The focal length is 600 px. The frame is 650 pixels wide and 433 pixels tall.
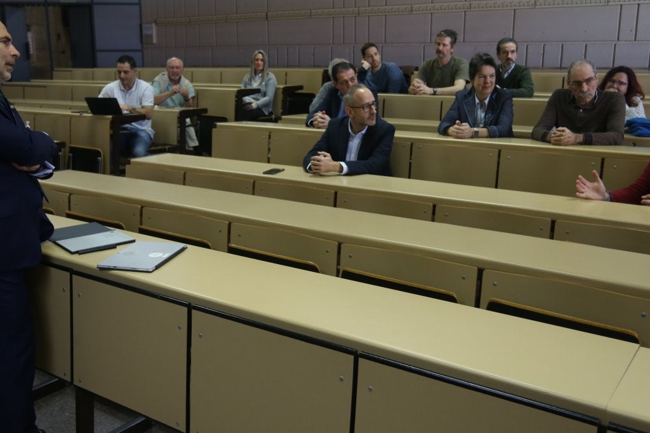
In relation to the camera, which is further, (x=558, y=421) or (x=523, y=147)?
(x=523, y=147)

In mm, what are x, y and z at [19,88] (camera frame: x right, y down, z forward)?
(-5012, -2107, 9602)

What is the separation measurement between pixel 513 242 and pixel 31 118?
5282 millimetres

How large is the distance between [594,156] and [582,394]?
98.0 inches

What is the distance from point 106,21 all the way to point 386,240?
11.7 m

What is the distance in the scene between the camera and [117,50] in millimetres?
12151

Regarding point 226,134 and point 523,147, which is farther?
point 226,134

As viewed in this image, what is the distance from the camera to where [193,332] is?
1.63 m

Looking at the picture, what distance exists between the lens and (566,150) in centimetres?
339

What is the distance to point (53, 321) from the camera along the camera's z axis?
78.5 inches

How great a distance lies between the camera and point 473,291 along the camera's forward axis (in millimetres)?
1884

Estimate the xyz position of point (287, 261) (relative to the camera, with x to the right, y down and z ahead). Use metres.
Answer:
(-0.14, 0.17, 2.26)

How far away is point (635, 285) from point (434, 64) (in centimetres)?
446

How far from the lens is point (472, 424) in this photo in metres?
1.23

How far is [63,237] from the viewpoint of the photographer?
2100 mm

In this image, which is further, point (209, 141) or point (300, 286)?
point (209, 141)

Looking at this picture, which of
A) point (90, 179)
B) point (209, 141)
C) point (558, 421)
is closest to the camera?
point (558, 421)

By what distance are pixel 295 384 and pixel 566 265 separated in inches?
37.6

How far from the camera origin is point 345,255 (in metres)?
2.13

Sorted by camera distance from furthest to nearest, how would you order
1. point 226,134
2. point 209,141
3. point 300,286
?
point 209,141 > point 226,134 > point 300,286

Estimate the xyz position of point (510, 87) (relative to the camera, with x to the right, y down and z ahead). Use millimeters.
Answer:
(1651, -1153, 5382)

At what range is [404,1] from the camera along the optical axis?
8.94 m

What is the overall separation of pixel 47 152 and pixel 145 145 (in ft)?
12.1
